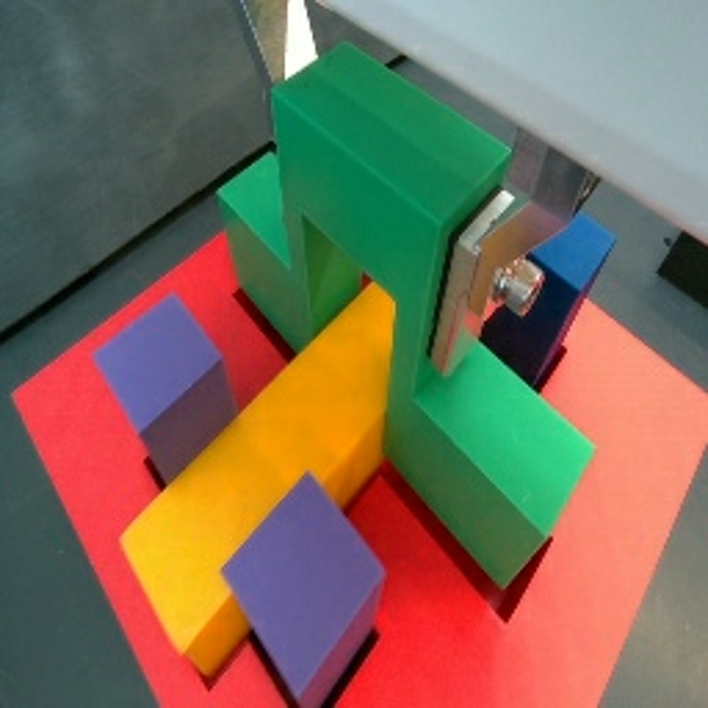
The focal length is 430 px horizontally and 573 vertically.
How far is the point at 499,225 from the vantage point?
10.1 cm

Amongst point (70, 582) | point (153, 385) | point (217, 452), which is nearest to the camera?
point (153, 385)

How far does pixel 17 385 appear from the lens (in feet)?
0.84

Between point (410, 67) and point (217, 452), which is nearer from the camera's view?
point (217, 452)

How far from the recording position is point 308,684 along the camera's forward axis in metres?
0.10

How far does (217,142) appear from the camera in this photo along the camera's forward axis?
33.3 centimetres

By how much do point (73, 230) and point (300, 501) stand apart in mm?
256

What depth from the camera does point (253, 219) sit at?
0.18 metres

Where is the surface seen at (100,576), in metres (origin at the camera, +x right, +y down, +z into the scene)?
(-0.090, 0.060, 0.157)

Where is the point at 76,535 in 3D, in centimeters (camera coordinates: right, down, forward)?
(-13.7, 6.8, 21.8)

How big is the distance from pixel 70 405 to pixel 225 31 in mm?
251

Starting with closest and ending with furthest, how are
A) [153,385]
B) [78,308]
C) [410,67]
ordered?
[153,385] < [78,308] < [410,67]

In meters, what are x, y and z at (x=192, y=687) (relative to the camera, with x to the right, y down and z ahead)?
(-0.051, 0.082, 0.142)

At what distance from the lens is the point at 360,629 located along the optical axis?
124mm

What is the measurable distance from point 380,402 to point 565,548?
8.4 cm

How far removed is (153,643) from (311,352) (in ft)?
0.31

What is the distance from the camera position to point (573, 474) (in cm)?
13.2

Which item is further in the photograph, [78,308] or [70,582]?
[78,308]

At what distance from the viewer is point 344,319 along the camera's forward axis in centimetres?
17.9

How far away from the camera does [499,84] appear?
0.222 ft

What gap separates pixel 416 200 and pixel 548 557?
121 mm

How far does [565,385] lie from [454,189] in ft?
0.42
